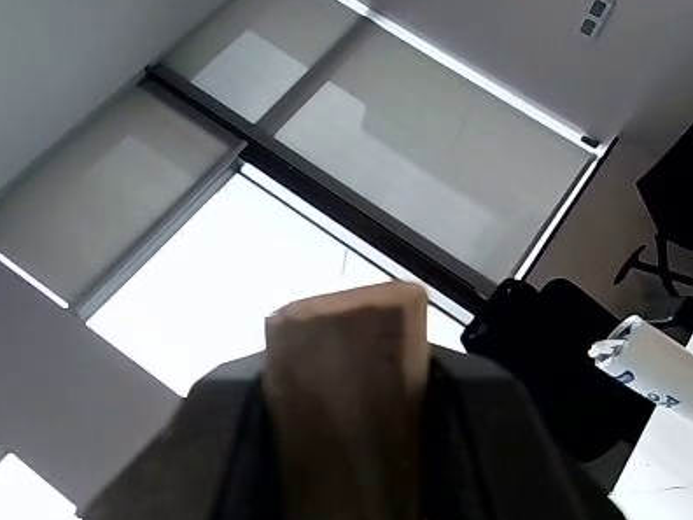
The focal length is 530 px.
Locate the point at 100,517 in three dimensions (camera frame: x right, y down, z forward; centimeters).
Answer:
(-2.8, 2.9, 5.7)

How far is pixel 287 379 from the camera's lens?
0.08 metres

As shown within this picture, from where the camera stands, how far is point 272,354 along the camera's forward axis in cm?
7.6

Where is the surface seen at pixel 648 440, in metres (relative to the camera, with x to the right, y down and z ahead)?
(0.479, 0.286, 0.820)

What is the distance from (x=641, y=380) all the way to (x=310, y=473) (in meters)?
0.74

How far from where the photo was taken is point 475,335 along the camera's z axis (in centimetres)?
188.8

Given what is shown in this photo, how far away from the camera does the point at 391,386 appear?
3.01 inches

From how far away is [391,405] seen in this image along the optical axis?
77 mm

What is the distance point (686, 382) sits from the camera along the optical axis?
0.67 metres

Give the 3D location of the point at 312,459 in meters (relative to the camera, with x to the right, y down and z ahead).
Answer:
(-0.005, 0.030, 0.077)

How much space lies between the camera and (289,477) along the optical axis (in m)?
0.08

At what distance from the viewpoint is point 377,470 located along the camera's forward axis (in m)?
0.08

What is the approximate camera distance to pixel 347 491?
0.253 ft

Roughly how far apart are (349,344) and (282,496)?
26 mm
